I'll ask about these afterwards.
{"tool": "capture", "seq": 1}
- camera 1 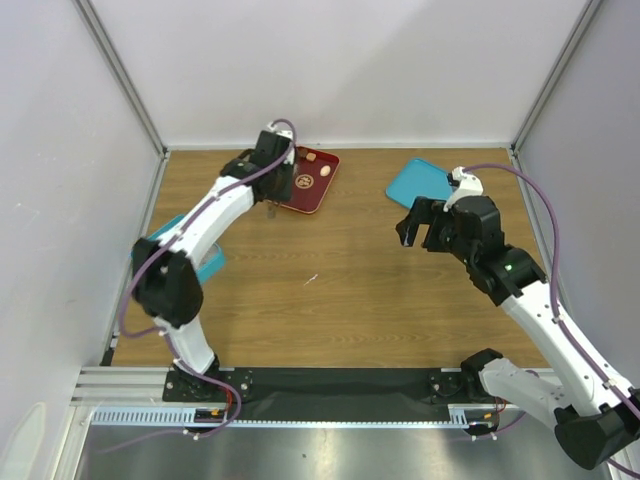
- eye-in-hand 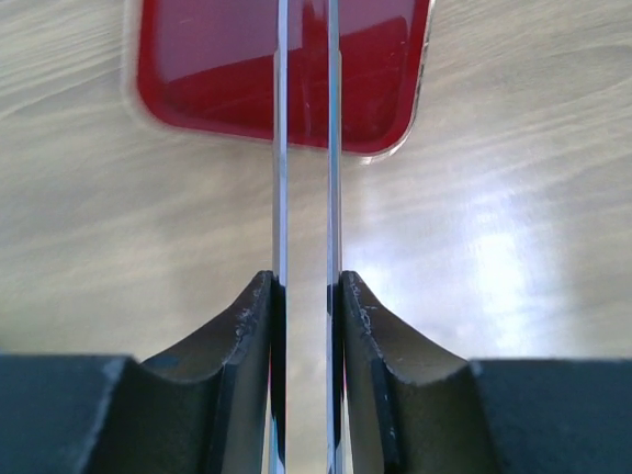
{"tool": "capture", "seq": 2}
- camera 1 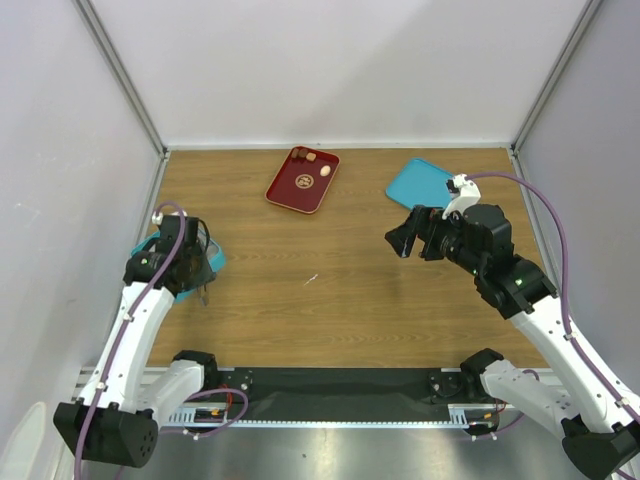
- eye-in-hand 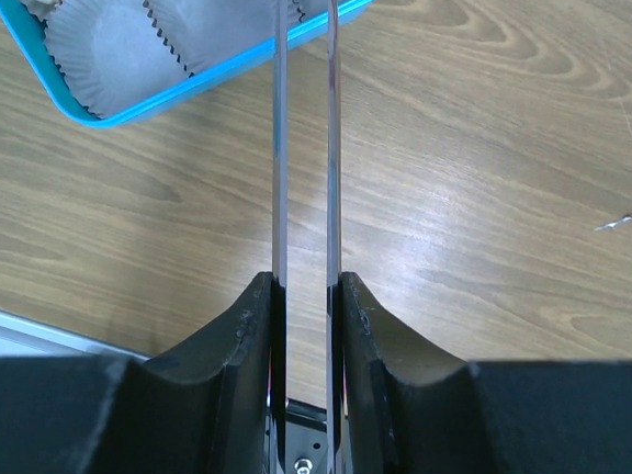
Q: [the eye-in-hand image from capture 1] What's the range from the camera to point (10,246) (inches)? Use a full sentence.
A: From where the picture was taken, point (10,246) is about 11.3 inches away.
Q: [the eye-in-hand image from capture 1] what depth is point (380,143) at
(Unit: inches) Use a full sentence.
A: The depth at point (380,143) is 10.3 inches.
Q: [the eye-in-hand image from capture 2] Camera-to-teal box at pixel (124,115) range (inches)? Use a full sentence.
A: From where the picture was taken, the teal box at pixel (124,115) is about 8.5 inches away.
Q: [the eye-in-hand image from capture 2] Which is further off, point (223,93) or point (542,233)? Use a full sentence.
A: Between point (223,93) and point (542,233), the one lying at greater depth is point (542,233).
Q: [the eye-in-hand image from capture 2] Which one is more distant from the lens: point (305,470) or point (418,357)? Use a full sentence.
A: Of point (305,470) and point (418,357), the one with the larger depth is point (305,470).
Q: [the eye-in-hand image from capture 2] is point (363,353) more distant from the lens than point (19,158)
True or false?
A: false
